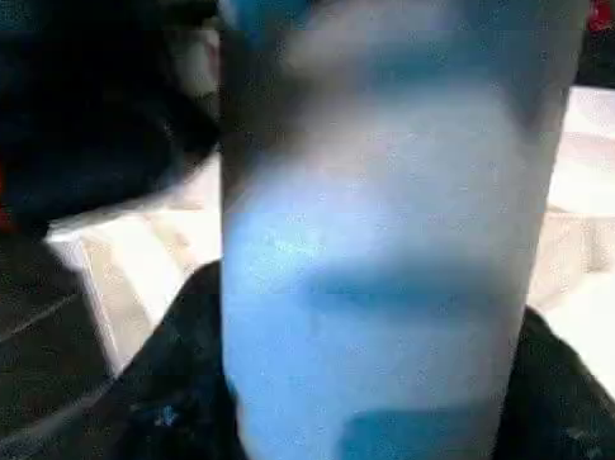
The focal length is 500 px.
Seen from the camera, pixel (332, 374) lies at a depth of 6.4 cm.
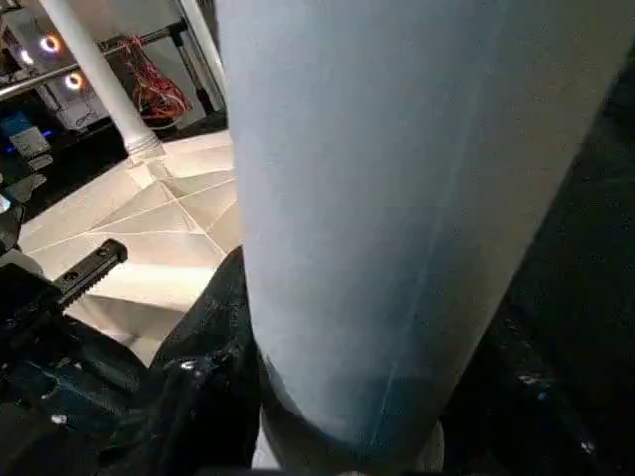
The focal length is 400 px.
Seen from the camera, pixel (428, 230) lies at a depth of 4.9 cm.
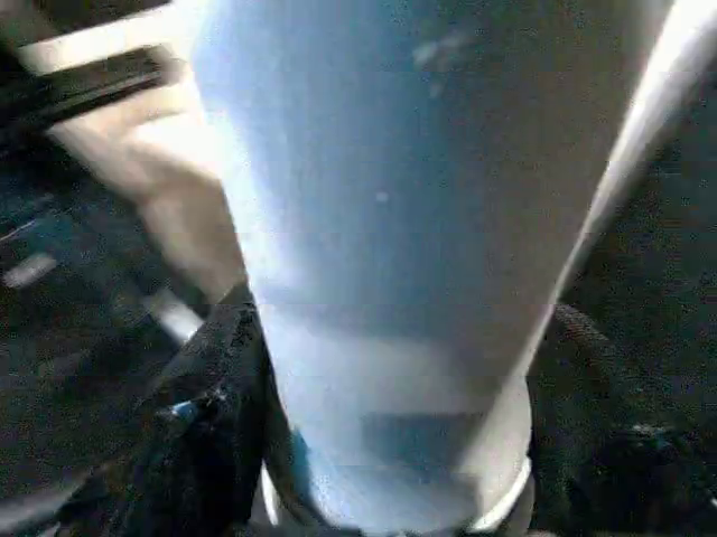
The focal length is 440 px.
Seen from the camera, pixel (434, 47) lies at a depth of 3.5 cm.
